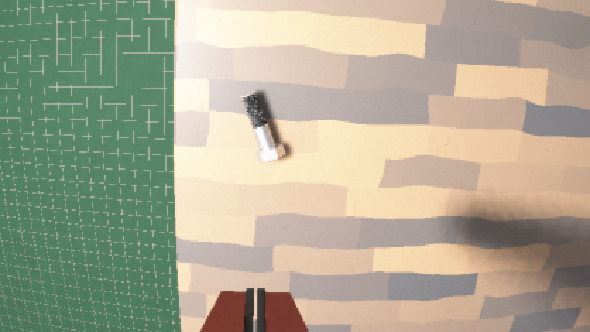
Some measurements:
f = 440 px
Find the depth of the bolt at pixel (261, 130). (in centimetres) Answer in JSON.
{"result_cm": 20.6}
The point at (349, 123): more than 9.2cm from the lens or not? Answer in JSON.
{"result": true}
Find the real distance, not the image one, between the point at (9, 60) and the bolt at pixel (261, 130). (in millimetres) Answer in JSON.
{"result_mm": 922}
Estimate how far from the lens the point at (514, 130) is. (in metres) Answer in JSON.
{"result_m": 0.221}
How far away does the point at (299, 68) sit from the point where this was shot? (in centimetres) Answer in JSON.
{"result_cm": 20.8}
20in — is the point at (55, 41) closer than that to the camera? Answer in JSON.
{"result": false}
